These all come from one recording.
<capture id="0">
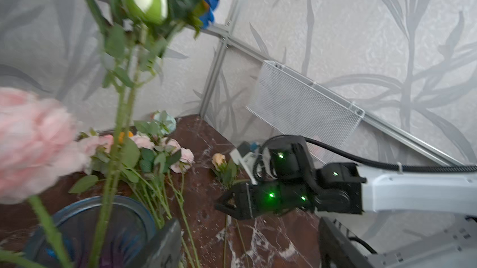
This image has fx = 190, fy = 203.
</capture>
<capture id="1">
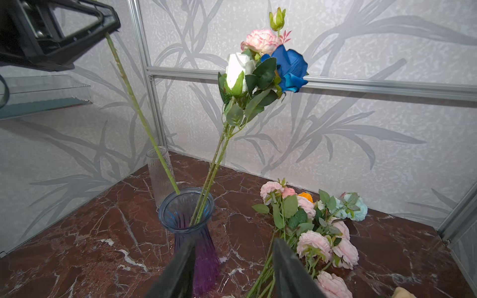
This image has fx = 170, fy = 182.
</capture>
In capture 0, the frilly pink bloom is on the left.
